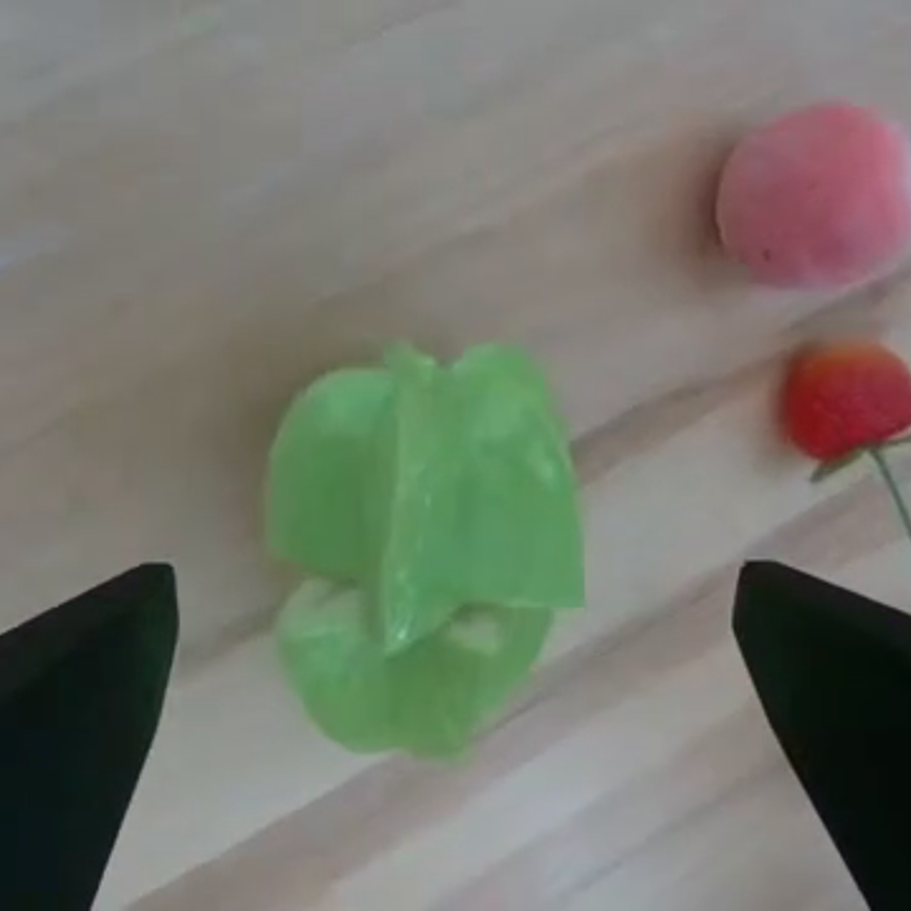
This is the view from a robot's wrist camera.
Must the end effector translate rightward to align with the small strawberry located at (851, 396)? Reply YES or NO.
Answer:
YES.
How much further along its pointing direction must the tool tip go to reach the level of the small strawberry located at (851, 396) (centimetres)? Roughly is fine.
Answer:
7 centimetres.
